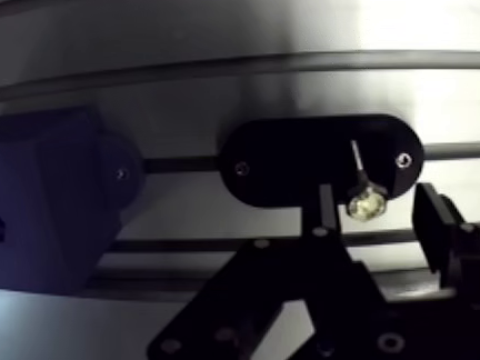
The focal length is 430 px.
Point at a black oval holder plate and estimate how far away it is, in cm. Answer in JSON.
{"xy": [287, 155], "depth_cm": 20.8}
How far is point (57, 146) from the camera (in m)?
0.166
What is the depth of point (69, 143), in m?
0.177
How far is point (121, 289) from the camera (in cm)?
24.3
